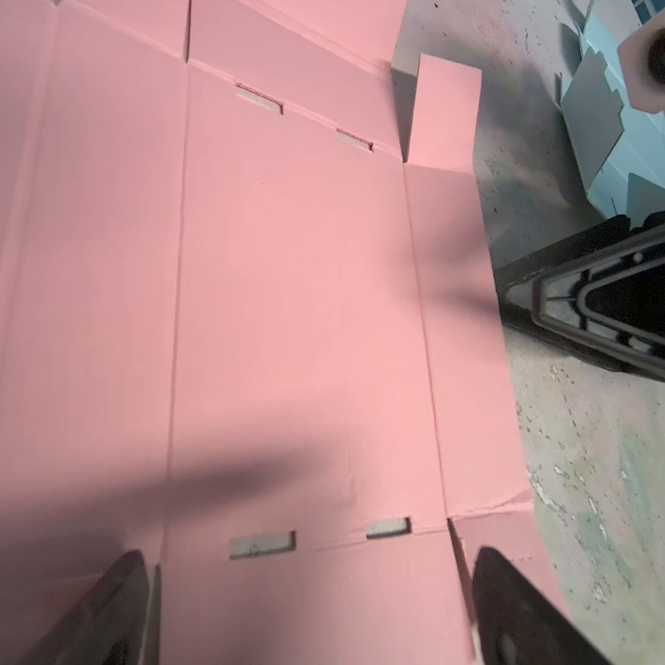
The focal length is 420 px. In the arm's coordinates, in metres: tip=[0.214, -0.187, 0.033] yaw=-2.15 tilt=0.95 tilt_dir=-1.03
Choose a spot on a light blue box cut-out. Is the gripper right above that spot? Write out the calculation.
Light blue box cut-out: pixel (609, 127)
Where the gripper would land: (253, 557)
Gap right in the image ~ 0.197 m
Gap up in the image ~ 0.202 m
Image right, in the arm's axes = (cos(yaw), sin(yaw)) = (cos(-2.15), sin(-2.15)) = (-0.547, -0.837)
Image up, in the arm's axes = (-sin(yaw), cos(yaw)) = (0.837, -0.547)
Move = gap right * image right + gap up * image up = 0.197 * (-0.547, -0.837) + 0.202 * (0.837, -0.547) = (0.061, -0.275) m
Goal = tip + move = (0.214, -0.187) + (0.061, -0.275) = (0.275, -0.462) m
Distance to move = sqrt(0.061**2 + (-0.275)**2) = 0.282 m
Lined up (within 0.02 m)? 0.282 >= 0.02, so no
